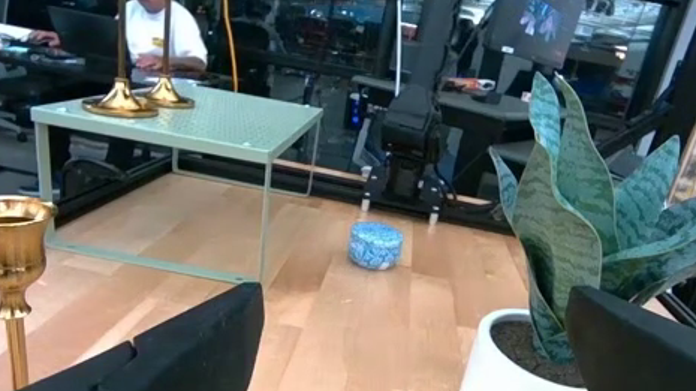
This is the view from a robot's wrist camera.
the gold holder @ (2, 222) left/right of gripper - left
end effector to the gold holder @ (2, 222) axial - 0.08 m
